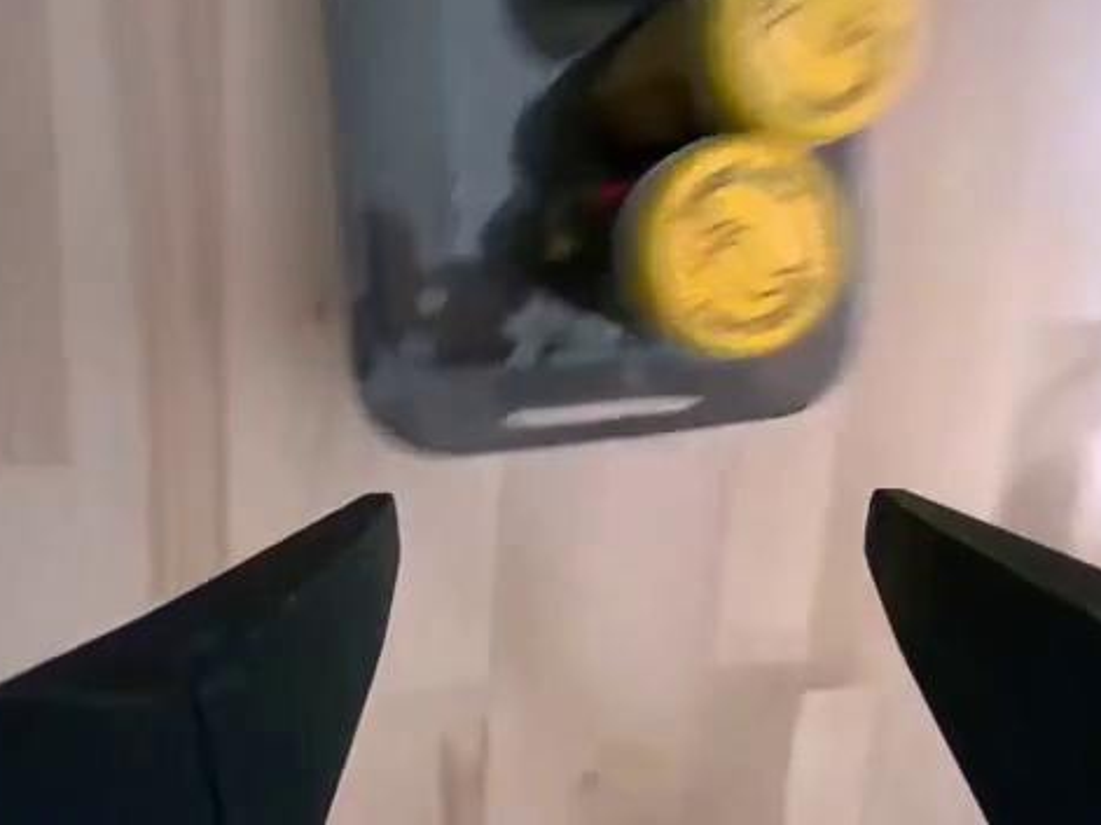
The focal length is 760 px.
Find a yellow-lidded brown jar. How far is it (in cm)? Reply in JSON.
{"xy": [732, 274], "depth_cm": 16.3}
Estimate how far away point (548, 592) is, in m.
0.29
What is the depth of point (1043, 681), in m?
0.07
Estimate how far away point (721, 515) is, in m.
0.31
